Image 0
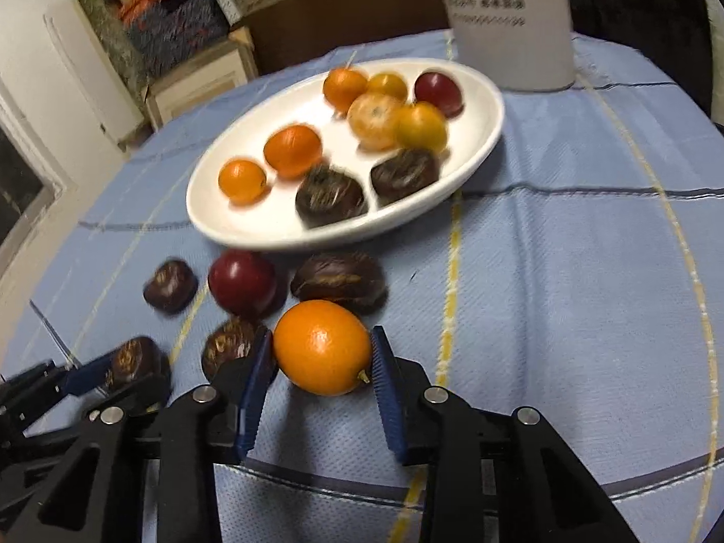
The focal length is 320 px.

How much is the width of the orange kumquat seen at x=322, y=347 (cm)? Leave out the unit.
3.9
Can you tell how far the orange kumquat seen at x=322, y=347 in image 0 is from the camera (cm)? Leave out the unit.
11.2
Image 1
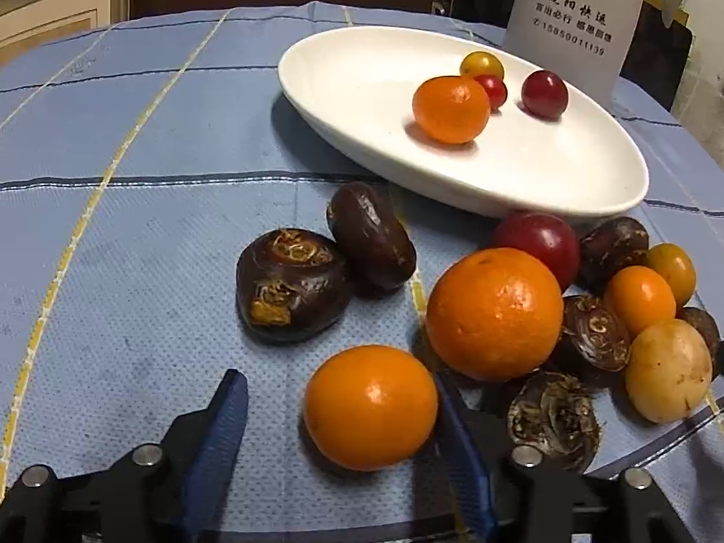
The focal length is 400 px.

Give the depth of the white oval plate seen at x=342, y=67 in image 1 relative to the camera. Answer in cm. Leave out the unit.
27.1
